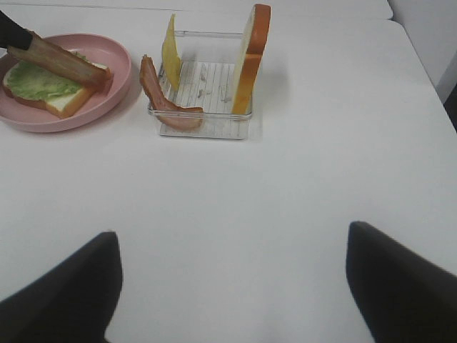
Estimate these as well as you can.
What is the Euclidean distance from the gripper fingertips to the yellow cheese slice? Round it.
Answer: It's 45 centimetres.
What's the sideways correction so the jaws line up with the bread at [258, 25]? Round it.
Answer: Approximately 4 centimetres to the right.
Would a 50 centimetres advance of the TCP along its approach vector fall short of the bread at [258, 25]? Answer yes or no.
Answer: No
